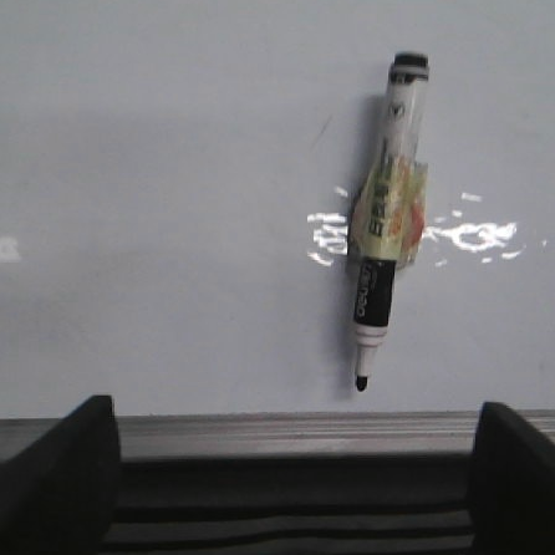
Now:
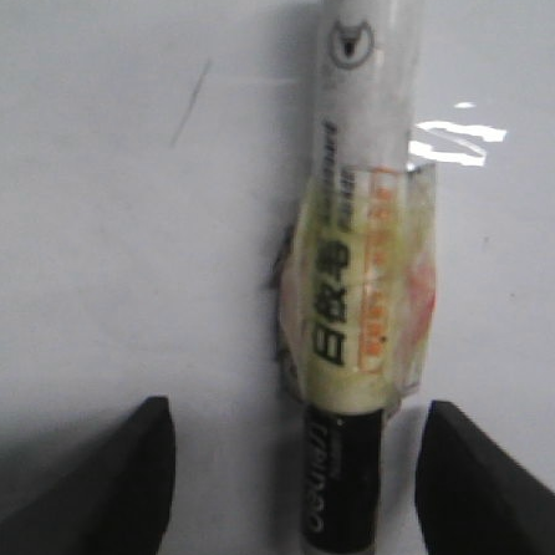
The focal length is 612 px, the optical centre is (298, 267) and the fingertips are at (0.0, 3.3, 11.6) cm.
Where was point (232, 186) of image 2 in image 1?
[335, 169]
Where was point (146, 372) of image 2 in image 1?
[285, 252]
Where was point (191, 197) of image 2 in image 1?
[316, 172]
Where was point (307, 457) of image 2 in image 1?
[361, 281]
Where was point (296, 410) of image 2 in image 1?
[357, 266]
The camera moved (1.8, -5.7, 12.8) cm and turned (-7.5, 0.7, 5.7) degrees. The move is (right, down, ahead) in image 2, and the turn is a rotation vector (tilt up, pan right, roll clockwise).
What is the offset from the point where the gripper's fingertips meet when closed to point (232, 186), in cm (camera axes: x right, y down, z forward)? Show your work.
Match in image 1: (335, 169)
Lens distortion: small
Corrected for the turn = (335, 169) rotated by (7.5, -0.7, -5.7) degrees = (314, 82)
Disparity in y = 82 - 186 = -104 px
Pixels from centre = 82 - 267 = -185 px
Depth = (focal length × move down - pixels from centre × move ahead) / disparity = (612 × (-5.7) - (-185) × 12.8) / (-104) = (-3488.4 - (-2368)) / (-104) = -1120.4 / (-104) = 10.8 cm
Right of the camera = (x - centre x) × depth / focal length = (232 - 298) × 10.8 / 612 = -1.2 cm
Down from the camera = (y - centre y) × depth / focal length = (186 - 267) × 10.8 / 612 = -1.4 cm
Offset = (right, down, depth) - fingertips = (-1.2, -1.4, 10.8) - (0.0, 3.3, 11.6) = (-1.2, -4.7, -0.8) cm
Would the fingertips close on that exact spot? no
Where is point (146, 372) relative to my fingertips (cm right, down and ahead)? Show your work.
Match in image 1: (285, 252)
Lens distortion: small
Corrected for the turn = (285, 252) rotated by (7.5, -0.7, -5.7) degrees = (272, 173)
Disparity in y = 173 - 372 = -199 px
Pixels from centre = 173 - 267 = -94 px
Depth = (focal length × move down - pixels from centre × move ahead) / disparity = (612 × (-5.7) - (-94) × 12.8) / (-199) = (-3488.4 - (-1203.2)) / (-199) = -2285.2 / (-199) = 11.5 cm
Right of the camera = (x - centre x) × depth / focal length = (146 - 298) × 11.5 / 612 = -2.9 cm
Down from the camera = (y - centre y) × depth / focal length = (372 - 267) × 11.5 / 612 = 2.0 cm
Offset = (right, down, depth) - fingertips = (-2.9, 2.0, 11.5) - (0.0, 3.3, 11.6) = (-2.9, -1.3, -0.1) cm
Would the fingertips close on that exact spot? maybe
